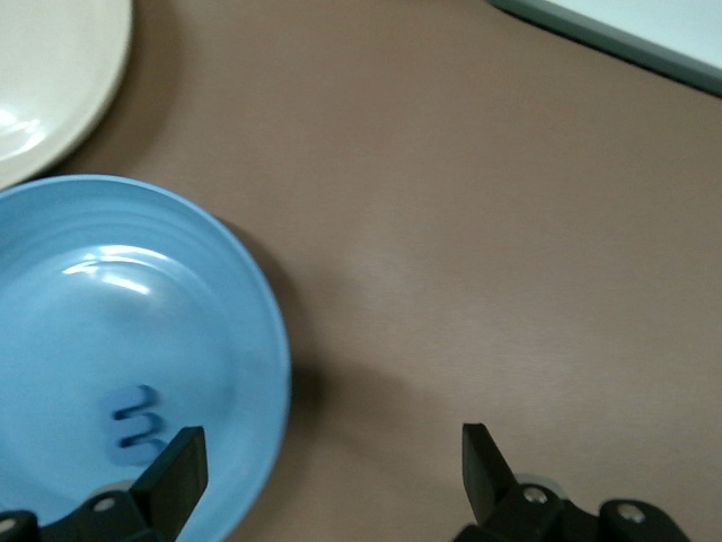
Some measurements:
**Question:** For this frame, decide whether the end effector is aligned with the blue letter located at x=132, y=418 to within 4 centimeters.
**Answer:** no

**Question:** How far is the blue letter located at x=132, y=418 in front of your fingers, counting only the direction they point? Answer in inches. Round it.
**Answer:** 2 inches

